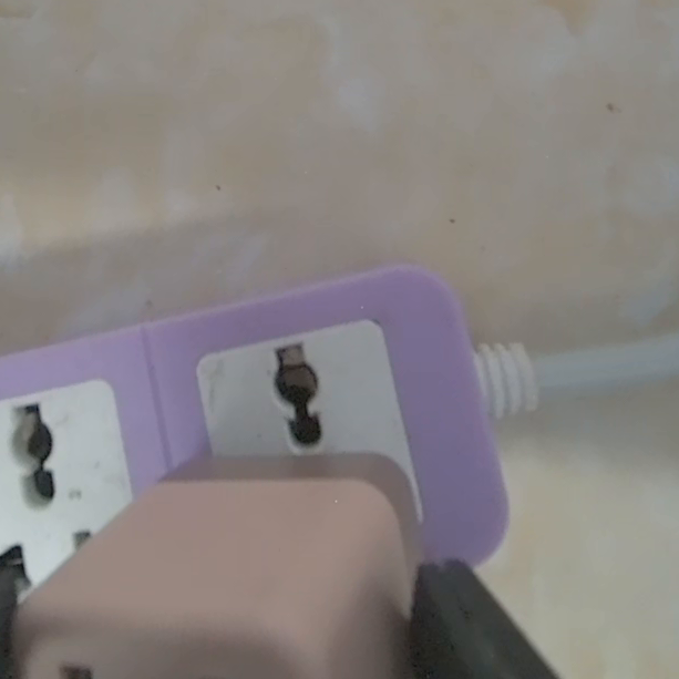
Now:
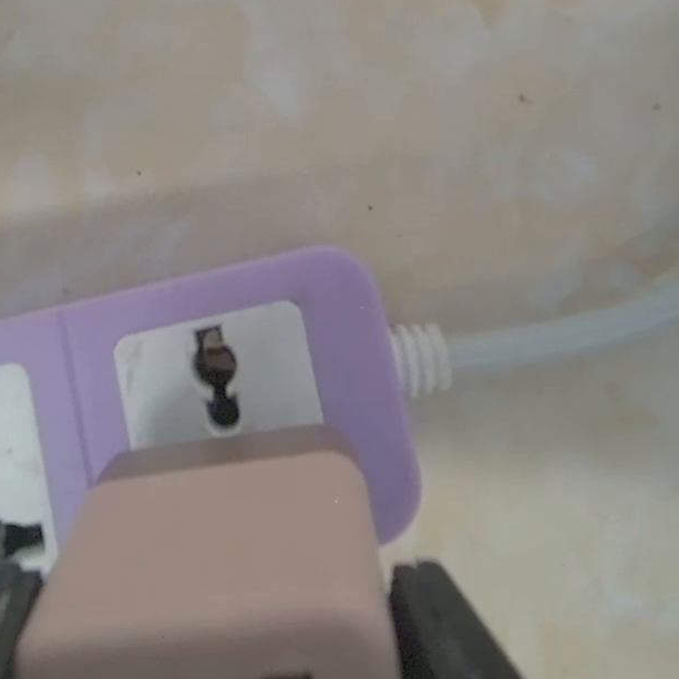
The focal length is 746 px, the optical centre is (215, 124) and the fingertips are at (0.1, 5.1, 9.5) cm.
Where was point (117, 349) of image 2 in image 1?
[200, 367]
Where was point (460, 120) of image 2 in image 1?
[545, 130]
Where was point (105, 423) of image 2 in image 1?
[188, 440]
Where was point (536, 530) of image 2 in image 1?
[634, 552]
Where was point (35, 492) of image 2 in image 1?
[120, 505]
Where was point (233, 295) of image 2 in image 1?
[313, 314]
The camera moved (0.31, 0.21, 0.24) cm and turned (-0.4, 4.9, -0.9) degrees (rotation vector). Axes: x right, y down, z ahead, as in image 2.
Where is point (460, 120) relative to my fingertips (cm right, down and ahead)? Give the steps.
In image 1: (545, 130)
Lens distortion: small, but non-square pixels can throw off triangulation
Estimated depth ≈ 15.7 cm
Right of the camera = (x - centre x) × depth / focal length = (460 - 215) × 15.7 / 746 = 5.2 cm
Down from the camera = (y - centre y) × depth / focal length = (120 - 124) × 15.7 / 746 = -0.1 cm
Offset = (right, down, depth) - fingertips = (5.2, -0.1, 15.7) - (0.1, 5.1, 9.5) = (5.1, -5.2, 6.2) cm
If I closed now, would that point be between the fingertips? no
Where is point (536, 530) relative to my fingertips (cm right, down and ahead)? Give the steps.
In image 1: (634, 552)
Lens distortion: small
Without the rotation = (634, 552) rotated by (0.4, -4.9, 0.9) degrees = (546, 533)
Disparity in x = 546 - 536 = 10 px
Pixels from centre = 546 - 215 = 331 px
Depth = (focal length × move right - pixels from centre × move ahead) / disparity = (746 × 0.31 - 331 × 0.24) / 10 = (231.26 - 79.44) / 10 = 151.82 / 10 = 15.2 cm
Right of the camera ≈ 6.6 cm
Down from the camera ≈ 7.7 cm
Offset = (right, down, depth) - fingertips = (6.6, 7.7, 15.2) - (0.1, 5.1, 9.5) = (6.5, 2.6, 5.7) cm
If I closed now, would that point be between the fingertips? no
